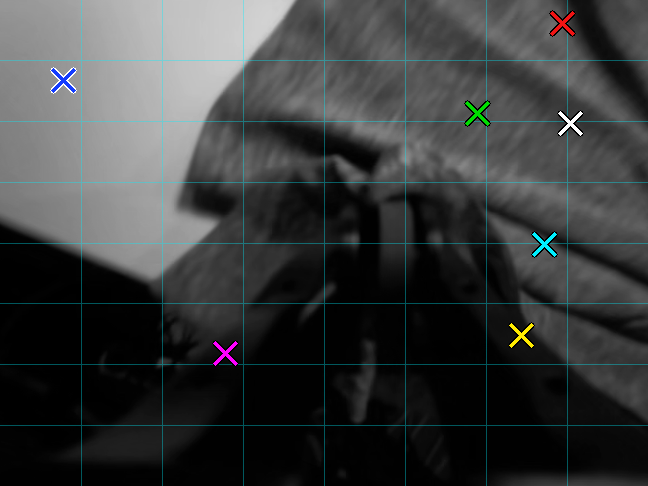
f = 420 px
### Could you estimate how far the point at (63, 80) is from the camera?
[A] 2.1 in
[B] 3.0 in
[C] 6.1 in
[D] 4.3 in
[C]

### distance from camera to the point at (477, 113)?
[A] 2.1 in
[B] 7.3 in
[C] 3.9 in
[B]

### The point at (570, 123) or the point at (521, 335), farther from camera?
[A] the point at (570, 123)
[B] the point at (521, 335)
[A]

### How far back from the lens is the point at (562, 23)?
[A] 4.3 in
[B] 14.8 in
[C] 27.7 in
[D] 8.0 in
[D]

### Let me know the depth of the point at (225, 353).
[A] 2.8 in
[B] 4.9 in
[A]

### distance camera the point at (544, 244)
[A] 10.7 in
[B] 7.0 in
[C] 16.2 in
[B]

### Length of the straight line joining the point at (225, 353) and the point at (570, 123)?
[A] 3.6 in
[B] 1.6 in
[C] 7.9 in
[C]

